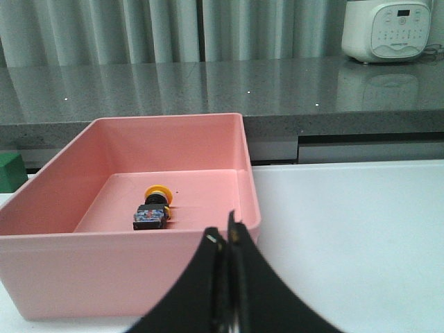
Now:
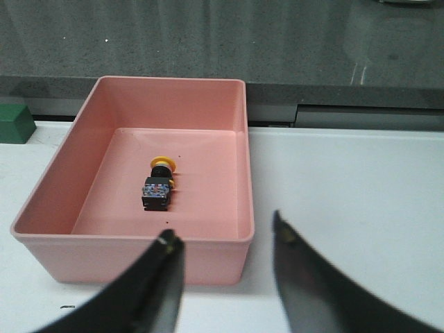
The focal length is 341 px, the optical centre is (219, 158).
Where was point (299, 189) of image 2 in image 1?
[311, 214]
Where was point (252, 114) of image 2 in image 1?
[253, 152]
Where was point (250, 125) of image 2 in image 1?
[252, 163]
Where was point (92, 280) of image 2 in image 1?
[67, 314]
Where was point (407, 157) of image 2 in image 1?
[424, 180]
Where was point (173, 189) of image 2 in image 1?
[169, 219]
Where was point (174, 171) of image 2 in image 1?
[171, 204]
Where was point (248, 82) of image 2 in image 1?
[244, 116]
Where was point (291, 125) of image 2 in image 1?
[293, 162]
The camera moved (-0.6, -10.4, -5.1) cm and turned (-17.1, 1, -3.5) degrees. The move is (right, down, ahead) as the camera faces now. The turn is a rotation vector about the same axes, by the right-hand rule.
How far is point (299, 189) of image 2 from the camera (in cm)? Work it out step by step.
Match in image 1: (311, 214)
Lens distortion: small
With the camera's turn undone = (311, 214) rotated by (17.1, -1, 3.5) degrees = (304, 117)
Parallax in y = 117 - 189 = -72 px
Pixels from centre = 117 - 158 = -41 px
Depth = (focal length * move down - pixels from centre * move ahead) / parallax = (341 * (-10.4) - (-41) * (-5.1)) / (-72) = (-3546.4 - 209.1) / (-72) = -3755.5 / (-72) = 52.2 cm
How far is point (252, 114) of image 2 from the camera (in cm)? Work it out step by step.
Match in image 1: (253, 152)
Lens distortion: small
With the camera's turn undone = (253, 152) rotated by (17.1, -1, 3.5) degrees = (252, 49)
Parallax in y = 49 - 114 = -65 px
Pixels from centre = 49 - 158 = -109 px
Depth = (focal length * move down - pixels from centre * move ahead) / parallax = (341 * (-10.4) - (-109) * (-5.1)) / (-65) = (-3546.4 - 555.9) / (-65) = -4102.3 / (-65) = 63.1 cm
